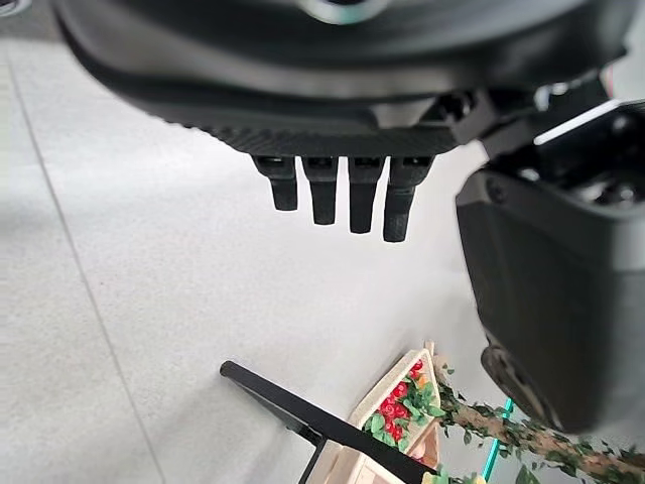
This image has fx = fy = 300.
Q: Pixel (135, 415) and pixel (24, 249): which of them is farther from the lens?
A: Pixel (135, 415).
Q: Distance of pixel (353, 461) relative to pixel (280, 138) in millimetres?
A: 378 mm.
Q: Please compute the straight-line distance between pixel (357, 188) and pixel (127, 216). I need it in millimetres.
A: 501 mm.
